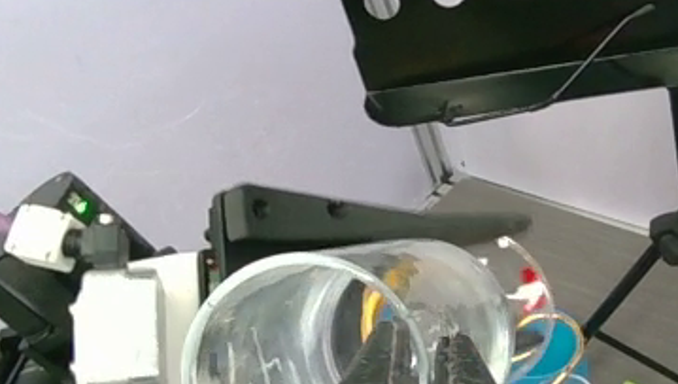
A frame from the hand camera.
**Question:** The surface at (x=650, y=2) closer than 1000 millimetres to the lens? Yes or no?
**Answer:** Yes.

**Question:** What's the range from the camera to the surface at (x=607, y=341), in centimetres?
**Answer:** 86.9 centimetres.

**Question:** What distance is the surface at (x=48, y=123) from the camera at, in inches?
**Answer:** 35.7 inches.

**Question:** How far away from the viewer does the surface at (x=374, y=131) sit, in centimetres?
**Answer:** 119.4 centimetres.

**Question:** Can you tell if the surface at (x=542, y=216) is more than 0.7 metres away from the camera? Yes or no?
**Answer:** Yes.

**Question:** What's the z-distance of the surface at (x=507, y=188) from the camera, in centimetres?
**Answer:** 117.5 centimetres.

